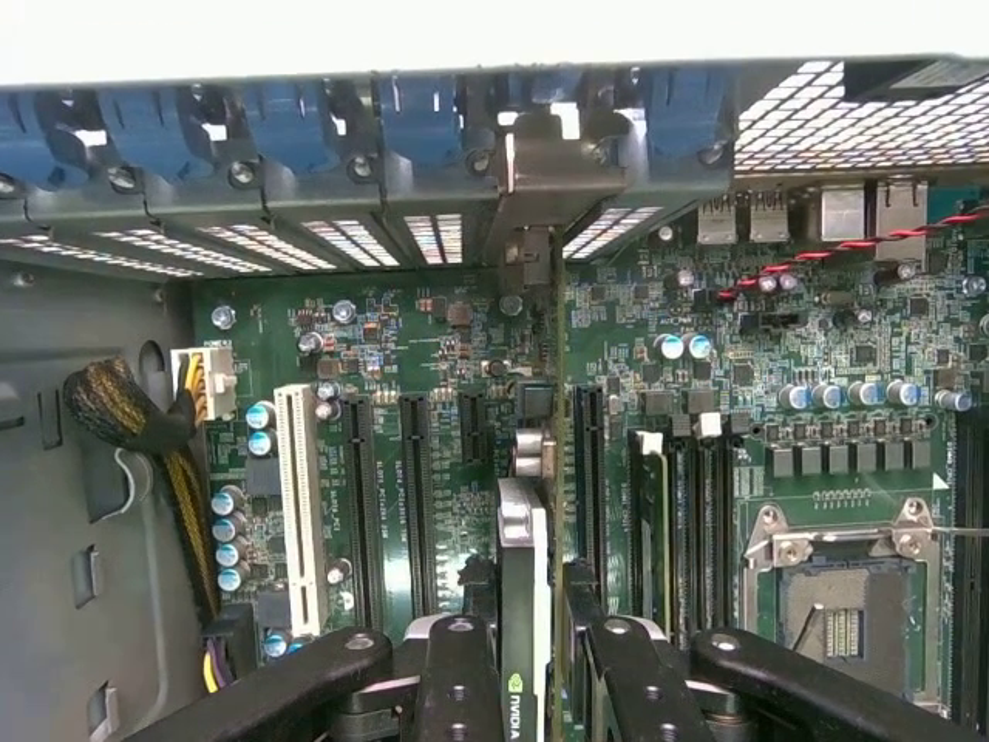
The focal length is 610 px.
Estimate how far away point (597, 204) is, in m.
0.12
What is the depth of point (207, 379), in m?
0.19
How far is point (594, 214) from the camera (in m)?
0.13
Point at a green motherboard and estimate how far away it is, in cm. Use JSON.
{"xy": [450, 331], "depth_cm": 21.6}
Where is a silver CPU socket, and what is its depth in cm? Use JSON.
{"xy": [842, 594], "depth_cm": 22.7}
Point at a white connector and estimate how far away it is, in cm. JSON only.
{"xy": [299, 512], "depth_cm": 20.5}
